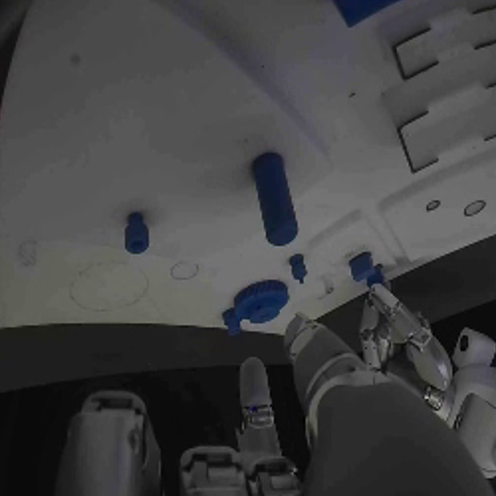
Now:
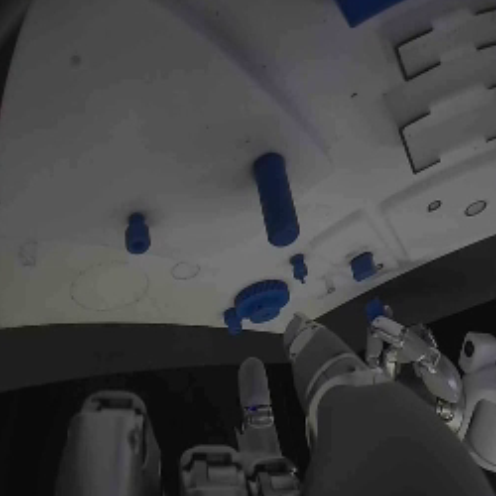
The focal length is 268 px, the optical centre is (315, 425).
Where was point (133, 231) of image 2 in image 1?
[132, 230]
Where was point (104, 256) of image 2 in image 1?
[103, 256]
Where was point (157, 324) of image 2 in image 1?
[157, 324]
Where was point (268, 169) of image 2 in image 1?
[267, 169]
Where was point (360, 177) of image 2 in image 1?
[358, 177]
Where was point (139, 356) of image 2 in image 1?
[139, 356]
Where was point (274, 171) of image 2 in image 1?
[273, 171]
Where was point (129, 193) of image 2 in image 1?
[129, 192]
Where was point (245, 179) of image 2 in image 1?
[243, 179]
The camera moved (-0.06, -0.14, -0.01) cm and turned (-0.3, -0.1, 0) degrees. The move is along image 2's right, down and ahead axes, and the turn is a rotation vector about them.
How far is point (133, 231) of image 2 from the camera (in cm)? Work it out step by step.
Same point in image 1: (132, 230)
Lens distortion: too large to triangulate
Estimated depth ~ 10.8 cm
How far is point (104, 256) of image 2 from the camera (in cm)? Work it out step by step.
Same point in image 1: (103, 256)
Lens distortion: too large to triangulate
Estimated depth ~ 13.6 cm
